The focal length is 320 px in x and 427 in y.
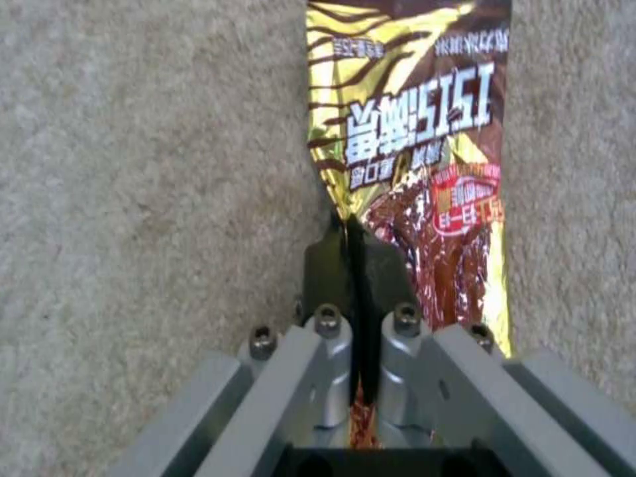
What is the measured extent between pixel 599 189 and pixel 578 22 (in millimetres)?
60

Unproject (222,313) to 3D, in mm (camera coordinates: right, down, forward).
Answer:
(-39, 22, 130)

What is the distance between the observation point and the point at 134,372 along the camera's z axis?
0.124 m

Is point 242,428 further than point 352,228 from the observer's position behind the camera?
No

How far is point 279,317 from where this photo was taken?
13.3 centimetres

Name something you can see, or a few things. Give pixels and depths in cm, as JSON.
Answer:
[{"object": "yellow-brown snack wrapper", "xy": [411, 166], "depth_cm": 13.1}]

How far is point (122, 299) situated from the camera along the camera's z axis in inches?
4.93

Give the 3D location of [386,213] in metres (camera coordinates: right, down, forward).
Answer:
(0.027, -0.008, 0.131)

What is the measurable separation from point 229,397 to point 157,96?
0.101 metres

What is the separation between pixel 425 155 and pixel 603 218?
8.9cm

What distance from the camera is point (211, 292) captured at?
0.130m

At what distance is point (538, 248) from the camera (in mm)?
146

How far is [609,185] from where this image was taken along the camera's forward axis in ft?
0.480

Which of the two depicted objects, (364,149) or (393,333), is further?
(364,149)

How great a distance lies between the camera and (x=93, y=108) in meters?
0.127

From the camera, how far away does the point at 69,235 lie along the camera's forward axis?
12.4cm

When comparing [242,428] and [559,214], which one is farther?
[559,214]

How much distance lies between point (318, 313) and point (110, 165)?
0.097 meters
